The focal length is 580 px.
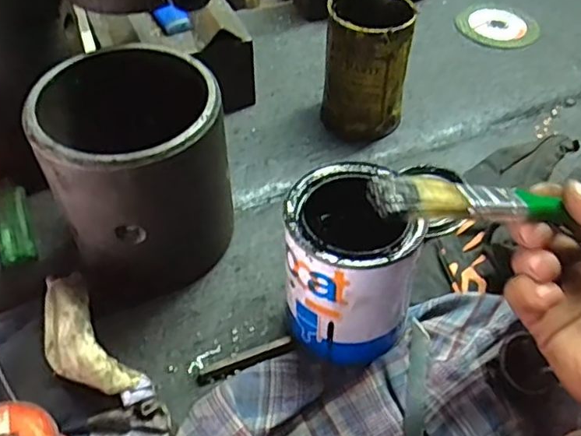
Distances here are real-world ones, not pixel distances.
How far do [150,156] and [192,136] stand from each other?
0.085 ft

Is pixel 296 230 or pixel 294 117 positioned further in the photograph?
pixel 294 117

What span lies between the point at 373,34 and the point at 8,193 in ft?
1.007

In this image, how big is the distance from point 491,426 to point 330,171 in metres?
0.181

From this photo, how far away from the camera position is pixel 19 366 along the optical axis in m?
0.364

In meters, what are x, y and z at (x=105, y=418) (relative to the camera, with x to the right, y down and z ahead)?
(-0.106, 0.116, 0.362)

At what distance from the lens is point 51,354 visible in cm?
36.8

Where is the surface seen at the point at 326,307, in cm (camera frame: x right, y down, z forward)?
(2.2, 5.1, 33.9)

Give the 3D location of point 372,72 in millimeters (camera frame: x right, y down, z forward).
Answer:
(68, -121, 469)

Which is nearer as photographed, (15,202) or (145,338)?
(145,338)

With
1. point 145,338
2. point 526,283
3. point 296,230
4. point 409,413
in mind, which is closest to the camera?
point 526,283

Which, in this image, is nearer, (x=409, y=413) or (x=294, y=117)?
(x=409, y=413)

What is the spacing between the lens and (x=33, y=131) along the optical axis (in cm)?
33.5

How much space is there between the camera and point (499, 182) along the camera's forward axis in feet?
1.585

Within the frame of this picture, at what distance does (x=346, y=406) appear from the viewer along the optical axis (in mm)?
358

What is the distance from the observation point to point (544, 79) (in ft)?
1.942

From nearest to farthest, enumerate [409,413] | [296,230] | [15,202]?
[296,230] < [409,413] < [15,202]

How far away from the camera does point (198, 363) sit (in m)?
0.399

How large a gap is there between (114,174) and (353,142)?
254 mm

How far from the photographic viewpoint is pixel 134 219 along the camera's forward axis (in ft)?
1.183

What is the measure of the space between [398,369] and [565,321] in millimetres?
109

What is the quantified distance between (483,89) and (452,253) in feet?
0.767

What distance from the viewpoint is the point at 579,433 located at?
340mm
